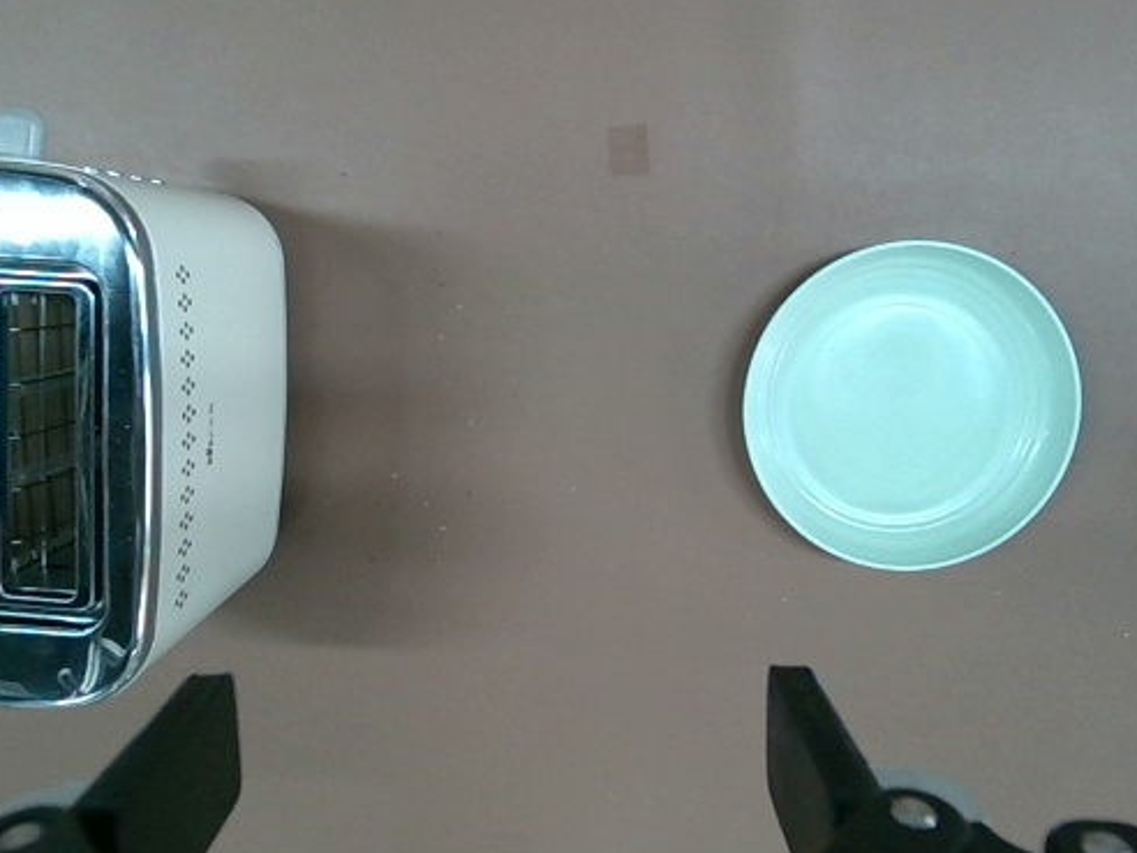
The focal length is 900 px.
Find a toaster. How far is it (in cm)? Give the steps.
Position in the image: (112, 297)
Endpoints: (54, 165), (54, 703)
Span in the image = 703 − 165 = 538 px
Physical span ≈ 24.0 cm
Depth = focal length × physical span ÷ span in the image = 900 × 24.0 ÷ 538 = 40.1 cm
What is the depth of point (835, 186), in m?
0.542
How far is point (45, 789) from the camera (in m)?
0.607
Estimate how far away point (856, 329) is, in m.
0.541
